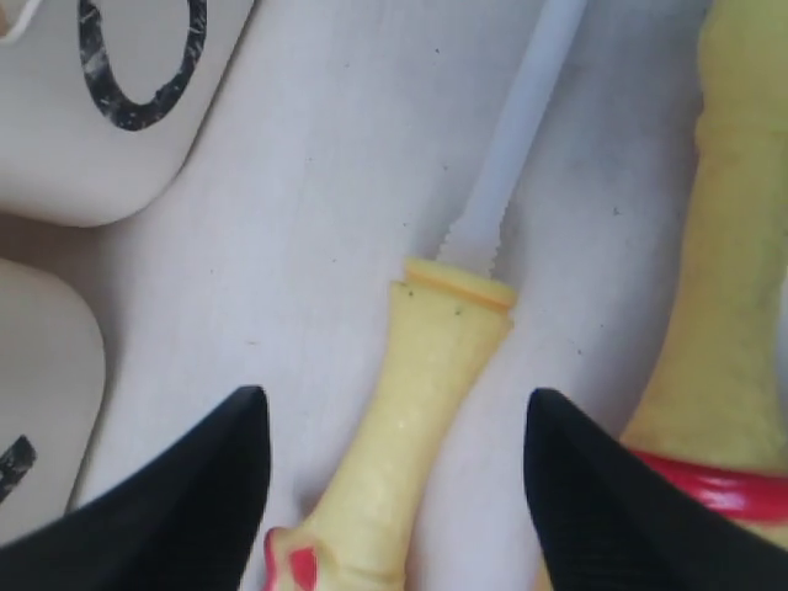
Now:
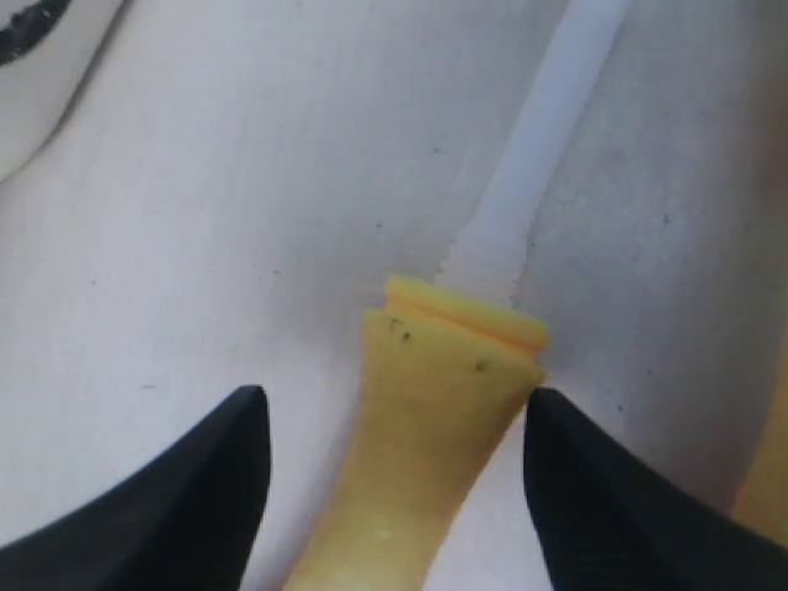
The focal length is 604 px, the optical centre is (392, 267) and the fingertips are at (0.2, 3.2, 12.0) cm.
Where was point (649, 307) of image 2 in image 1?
[602, 277]
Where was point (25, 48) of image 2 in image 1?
[164, 113]
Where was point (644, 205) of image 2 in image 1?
[600, 201]
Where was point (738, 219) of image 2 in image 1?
[671, 210]
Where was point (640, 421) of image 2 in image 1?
[594, 362]
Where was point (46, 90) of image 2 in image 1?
[176, 139]
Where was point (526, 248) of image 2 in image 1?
[500, 235]
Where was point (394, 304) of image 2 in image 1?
[405, 274]
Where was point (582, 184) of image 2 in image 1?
[555, 187]
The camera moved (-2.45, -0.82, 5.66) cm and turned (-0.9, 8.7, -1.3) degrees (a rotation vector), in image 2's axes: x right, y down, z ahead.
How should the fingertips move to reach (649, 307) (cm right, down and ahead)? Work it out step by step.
In image 1: (602, 277)
Lens distortion: small
Corrected for the turn = (602, 277) rotated by (0.9, -8.7, 1.3) degrees = (503, 271)
Disparity in x = 503 - 649 = -146 px
Pixels from centre = 503 - 392 = 111 px
Depth = (focal length * move right - pixels from centre * move ahead) / disparity = (604 * (-2.45) - 111 * 5.66) / (-146) = (-1479.8 - 628.26) / (-146) = -2108.06 / (-146) = 14.4 cm
Right of the camera = (x - centre x) * depth / focal length = (649 - 392) * 14.4 / 604 = 6.1 cm
Down from the camera = (y - centre y) * depth / focal length = (307 - 267) * 14.4 / 604 = 1.0 cm
From the fingertips = (right, down, depth) - fingertips = (6.1, 1.0, 14.4) - (0.2, 3.2, 12.0) = (5.9, -2.2, 2.4) cm
Between the fingers? no
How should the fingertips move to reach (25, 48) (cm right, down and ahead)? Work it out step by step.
In image 1: (164, 113)
Lens distortion: small
Corrected for the turn = (164, 113) rotated by (0.9, -8.7, 1.3) degrees = (55, 84)
Disparity in y = 84 - 48 = 36 px
Pixels from centre = 84 - 267 = -183 px
Depth = (focal length * move down - pixels from centre * move ahead) / disparity = (604 * (-0.82) - (-183) * 5.66) / 36 = (-495.28 - (-1035.78)) / 36 = 540.5 / 36 = 15.0 cm
Right of the camera = (x - centre x) * depth / focal length = (25 - 392) * 15.0 / 604 = -9.1 cm
Down from the camera = (y - centre y) * depth / focal length = (48 - 267) * 15.0 / 604 = -5.4 cm
From the fingertips = (right, down, depth) - fingertips = (-9.1, -5.4, 15.0) - (0.2, 3.2, 12.0) = (-9.3, -8.6, 3.0) cm
Between the fingers? no
